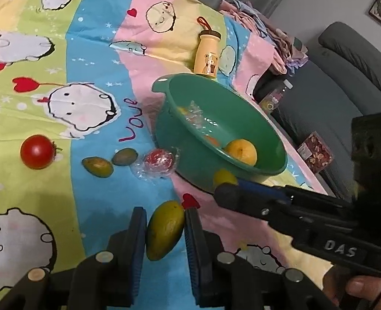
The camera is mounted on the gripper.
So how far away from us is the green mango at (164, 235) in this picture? 109 mm
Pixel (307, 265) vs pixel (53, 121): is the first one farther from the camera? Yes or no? yes
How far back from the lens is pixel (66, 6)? 377 mm
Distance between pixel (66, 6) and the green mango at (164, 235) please 535 mm
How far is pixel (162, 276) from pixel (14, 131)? 208 mm
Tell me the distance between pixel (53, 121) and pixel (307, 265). 408 mm
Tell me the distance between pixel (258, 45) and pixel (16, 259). 896 mm
